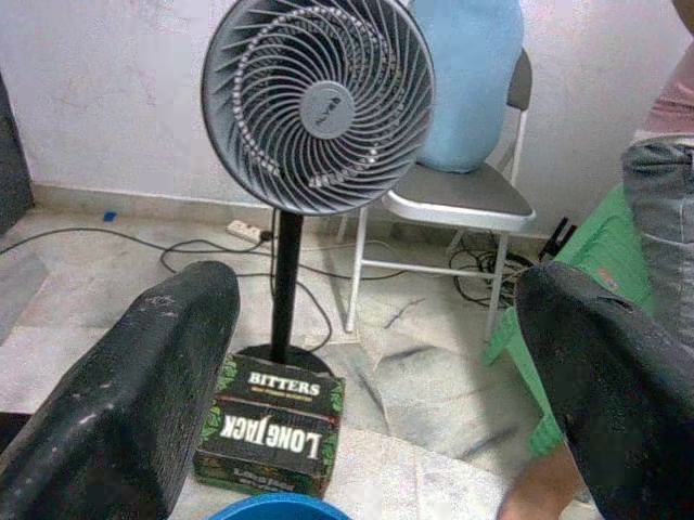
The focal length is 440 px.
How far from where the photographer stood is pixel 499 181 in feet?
3.701

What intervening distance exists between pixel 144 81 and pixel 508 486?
4.177 ft

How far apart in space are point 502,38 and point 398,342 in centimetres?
78.4

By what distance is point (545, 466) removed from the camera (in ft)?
2.815

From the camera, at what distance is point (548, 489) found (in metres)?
0.818

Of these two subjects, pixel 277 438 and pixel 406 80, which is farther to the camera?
pixel 277 438

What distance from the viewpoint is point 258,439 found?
2.415ft

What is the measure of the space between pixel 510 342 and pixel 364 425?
16.17 inches

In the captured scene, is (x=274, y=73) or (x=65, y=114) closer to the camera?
(x=274, y=73)

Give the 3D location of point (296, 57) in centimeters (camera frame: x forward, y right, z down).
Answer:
(46.1, -5.7, -21.0)

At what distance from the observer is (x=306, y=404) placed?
79.1 centimetres

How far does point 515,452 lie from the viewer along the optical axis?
962mm

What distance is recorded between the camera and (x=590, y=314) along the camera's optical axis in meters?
0.073

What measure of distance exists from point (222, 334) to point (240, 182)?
435 millimetres

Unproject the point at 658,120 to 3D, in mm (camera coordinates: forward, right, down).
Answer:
(725, 508, -228)

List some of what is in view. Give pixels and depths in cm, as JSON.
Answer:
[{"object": "fan", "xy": [318, 105], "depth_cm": 47.6}, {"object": "Long Jack box", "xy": [271, 434], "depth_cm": 74.4}]

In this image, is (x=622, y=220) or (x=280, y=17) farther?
(x=622, y=220)

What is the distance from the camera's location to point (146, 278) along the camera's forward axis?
114.0 cm
